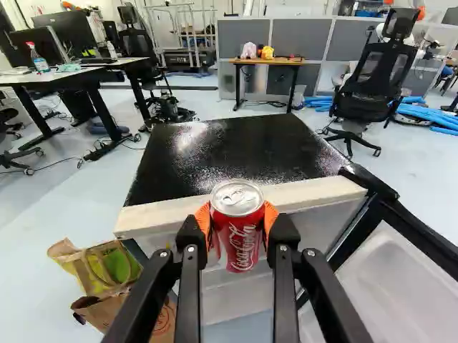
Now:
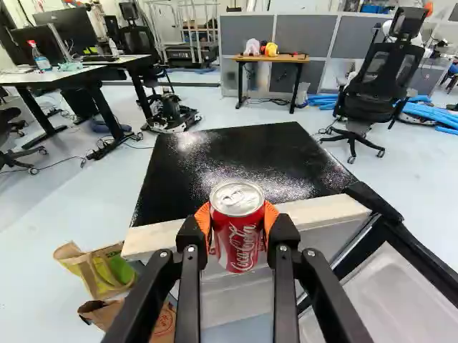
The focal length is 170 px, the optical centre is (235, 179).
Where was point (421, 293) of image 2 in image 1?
[421, 269]
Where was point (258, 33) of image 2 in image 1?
[255, 37]
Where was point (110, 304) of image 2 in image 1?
[105, 299]
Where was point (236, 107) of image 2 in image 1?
[234, 109]
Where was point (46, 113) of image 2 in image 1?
[43, 116]
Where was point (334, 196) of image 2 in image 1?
[329, 178]
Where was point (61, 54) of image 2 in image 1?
[60, 56]
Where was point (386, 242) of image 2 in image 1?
[382, 221]
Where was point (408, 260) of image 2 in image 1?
[406, 237]
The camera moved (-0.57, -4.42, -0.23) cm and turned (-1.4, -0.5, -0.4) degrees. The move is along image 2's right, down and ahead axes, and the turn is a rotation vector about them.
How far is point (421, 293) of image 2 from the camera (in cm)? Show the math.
In image 1: (421, 269)
Lens distortion: too large to triangulate
Estimated depth ≈ 25.2 cm
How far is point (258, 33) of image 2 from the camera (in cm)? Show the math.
In image 1: (255, 37)
Lens distortion: small
Without the rotation = (255, 37) rotated by (1.4, 0.5, 0.4) degrees = (258, 30)
Disparity in y = 30 − 33 = -3 px, too small to triangulate
Estimated depth ≈ 248.1 cm
